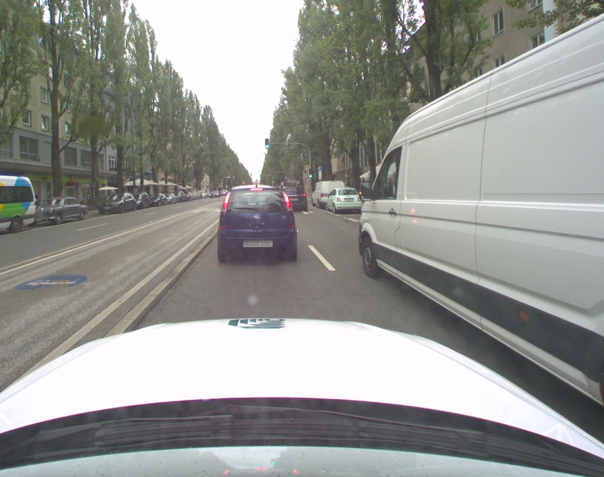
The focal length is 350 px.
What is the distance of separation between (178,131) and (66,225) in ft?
176

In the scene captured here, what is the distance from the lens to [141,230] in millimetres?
12347

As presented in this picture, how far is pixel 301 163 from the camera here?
209 feet

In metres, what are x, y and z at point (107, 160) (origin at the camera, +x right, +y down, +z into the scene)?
(-28.54, -11.07, 46.33)

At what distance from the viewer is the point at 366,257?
650cm

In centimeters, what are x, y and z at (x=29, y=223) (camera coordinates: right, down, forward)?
(-1288, -62, 1478)

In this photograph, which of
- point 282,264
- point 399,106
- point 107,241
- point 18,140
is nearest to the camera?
point 282,264

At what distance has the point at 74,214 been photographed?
62.1 feet

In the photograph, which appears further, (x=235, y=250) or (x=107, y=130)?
(x=107, y=130)

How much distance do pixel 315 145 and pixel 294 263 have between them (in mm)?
45970

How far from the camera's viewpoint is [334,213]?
20.6 m

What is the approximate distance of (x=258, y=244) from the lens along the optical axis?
22.7 feet

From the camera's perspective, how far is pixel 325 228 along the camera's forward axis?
43.5 ft

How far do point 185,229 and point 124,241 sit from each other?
2987 mm

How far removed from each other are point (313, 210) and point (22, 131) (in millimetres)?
28512

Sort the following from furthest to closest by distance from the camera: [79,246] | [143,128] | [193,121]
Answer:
[193,121]
[143,128]
[79,246]

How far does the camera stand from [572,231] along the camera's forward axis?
229 cm

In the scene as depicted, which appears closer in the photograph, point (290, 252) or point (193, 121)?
point (290, 252)

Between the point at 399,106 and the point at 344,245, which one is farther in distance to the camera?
the point at 399,106

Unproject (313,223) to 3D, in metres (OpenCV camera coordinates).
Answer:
(0.43, -0.65, 14.81)

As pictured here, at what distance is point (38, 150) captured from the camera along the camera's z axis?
3049cm

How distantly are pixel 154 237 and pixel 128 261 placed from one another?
11.9 ft

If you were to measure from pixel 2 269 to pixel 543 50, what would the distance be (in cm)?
850
